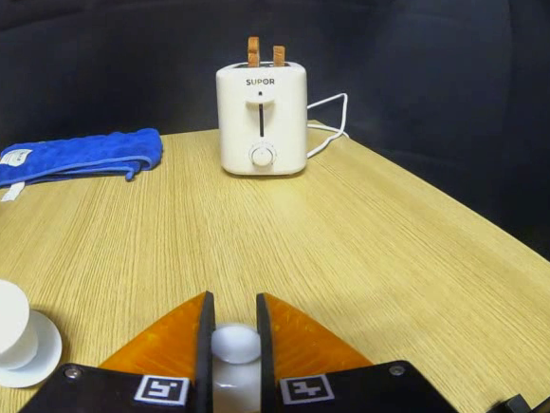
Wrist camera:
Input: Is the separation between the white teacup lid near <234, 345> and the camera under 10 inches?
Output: yes
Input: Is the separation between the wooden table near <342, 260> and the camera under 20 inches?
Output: yes
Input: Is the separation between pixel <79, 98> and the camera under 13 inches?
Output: no
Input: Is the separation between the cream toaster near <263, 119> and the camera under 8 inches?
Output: no
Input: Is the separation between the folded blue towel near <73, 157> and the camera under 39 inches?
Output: yes
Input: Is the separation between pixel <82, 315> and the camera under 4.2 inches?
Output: no
